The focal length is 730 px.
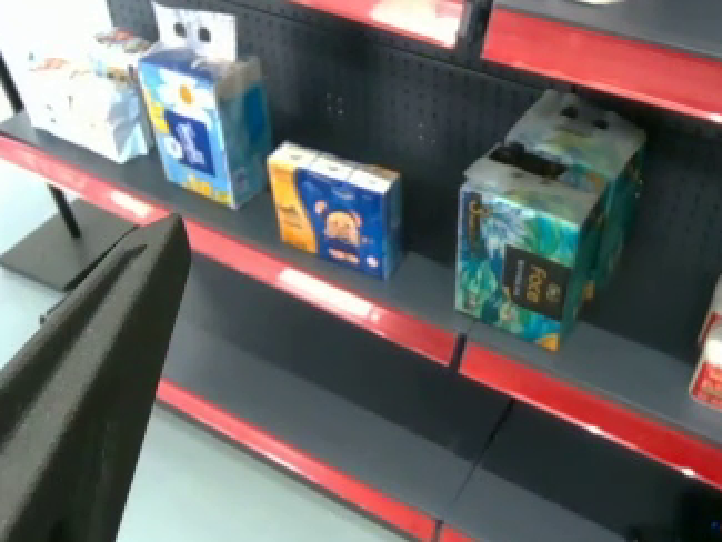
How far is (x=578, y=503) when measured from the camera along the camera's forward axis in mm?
1031

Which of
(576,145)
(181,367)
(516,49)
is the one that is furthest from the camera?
(181,367)

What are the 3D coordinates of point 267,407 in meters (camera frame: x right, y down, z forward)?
(-0.146, 0.216, 1.168)

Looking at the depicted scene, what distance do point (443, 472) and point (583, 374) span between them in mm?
370

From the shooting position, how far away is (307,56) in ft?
3.387

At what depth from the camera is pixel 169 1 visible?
3.784 ft

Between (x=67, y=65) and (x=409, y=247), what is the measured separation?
563 millimetres

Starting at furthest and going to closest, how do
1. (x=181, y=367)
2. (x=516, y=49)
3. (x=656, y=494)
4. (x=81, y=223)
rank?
(x=81, y=223) > (x=181, y=367) > (x=656, y=494) > (x=516, y=49)

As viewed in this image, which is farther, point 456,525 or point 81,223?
point 81,223

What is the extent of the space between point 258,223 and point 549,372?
16.51 inches

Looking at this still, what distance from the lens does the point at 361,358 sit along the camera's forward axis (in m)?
1.229

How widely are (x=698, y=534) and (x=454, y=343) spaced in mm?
488

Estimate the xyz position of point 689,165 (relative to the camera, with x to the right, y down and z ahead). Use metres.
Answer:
(0.377, -0.121, 0.812)

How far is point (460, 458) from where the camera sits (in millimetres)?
1092

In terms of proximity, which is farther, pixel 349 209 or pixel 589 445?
pixel 589 445

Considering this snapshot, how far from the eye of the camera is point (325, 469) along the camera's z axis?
109.3 centimetres

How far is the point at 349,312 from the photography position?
882 mm

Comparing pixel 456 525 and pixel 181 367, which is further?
pixel 181 367

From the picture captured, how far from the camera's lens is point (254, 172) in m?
0.982

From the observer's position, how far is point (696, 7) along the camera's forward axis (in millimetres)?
551

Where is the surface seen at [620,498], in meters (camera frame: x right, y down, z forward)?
(0.376, 0.330, 1.032)

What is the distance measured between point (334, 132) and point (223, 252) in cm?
25.7

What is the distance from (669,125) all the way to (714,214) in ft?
0.397
